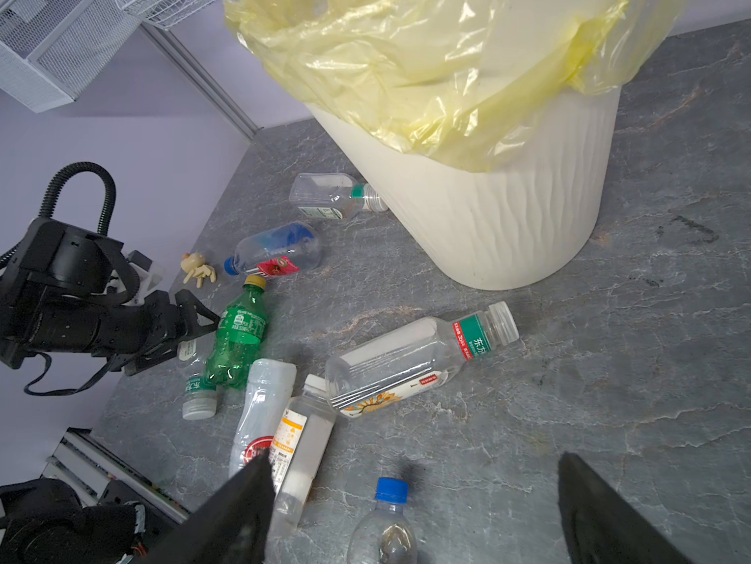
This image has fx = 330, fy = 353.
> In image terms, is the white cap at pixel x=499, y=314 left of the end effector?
no
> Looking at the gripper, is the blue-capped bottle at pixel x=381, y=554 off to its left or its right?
left
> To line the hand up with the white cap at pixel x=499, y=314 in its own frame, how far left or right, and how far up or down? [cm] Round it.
9 centimetres right and 9 centimetres down
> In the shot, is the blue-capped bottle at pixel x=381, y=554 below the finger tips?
yes
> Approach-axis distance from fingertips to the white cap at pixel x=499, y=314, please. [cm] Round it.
23 centimetres
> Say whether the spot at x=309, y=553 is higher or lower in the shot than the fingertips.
lower
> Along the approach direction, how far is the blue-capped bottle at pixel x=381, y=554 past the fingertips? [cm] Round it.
9 centimetres
